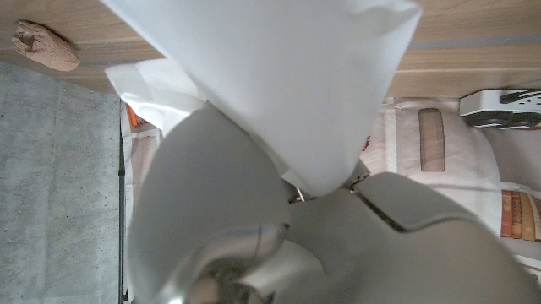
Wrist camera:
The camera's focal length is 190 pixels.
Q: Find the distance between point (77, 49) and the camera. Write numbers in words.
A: forty-four centimetres
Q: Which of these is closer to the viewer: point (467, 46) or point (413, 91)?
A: point (467, 46)
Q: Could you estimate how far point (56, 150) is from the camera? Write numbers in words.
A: seventy centimetres
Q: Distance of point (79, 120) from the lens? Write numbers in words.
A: seventy-six centimetres
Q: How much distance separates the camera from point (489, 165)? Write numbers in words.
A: forty-seven centimetres
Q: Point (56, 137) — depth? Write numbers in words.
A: seventy centimetres
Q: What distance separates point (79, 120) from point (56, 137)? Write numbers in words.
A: ten centimetres
